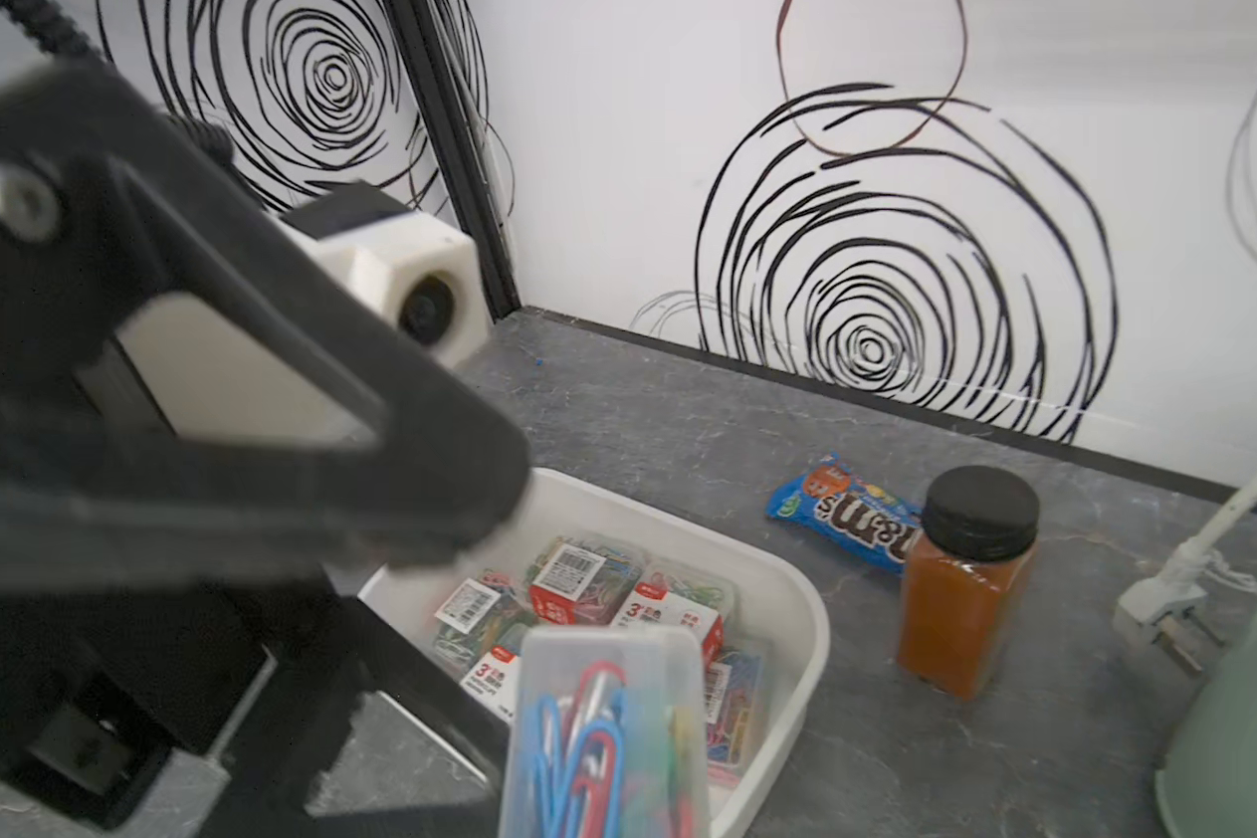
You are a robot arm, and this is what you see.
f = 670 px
Q1. How far does the amber jar at (966, 564) extend at its longest?
(A) 31.5 cm (B) 10.5 cm (C) 18.2 cm
A1. (B)

Q2. Between the amber jar at (966, 564) and the white storage box at (781, 610), what's closest to the camera?
(A) the white storage box (B) the amber jar
A2. (B)

Q3. How far away does the blue candy packet at (834, 503) sit from the point where this was shot?
(A) 28.4 cm (B) 41.4 cm (C) 19.4 cm (D) 60.5 cm
A3. (B)

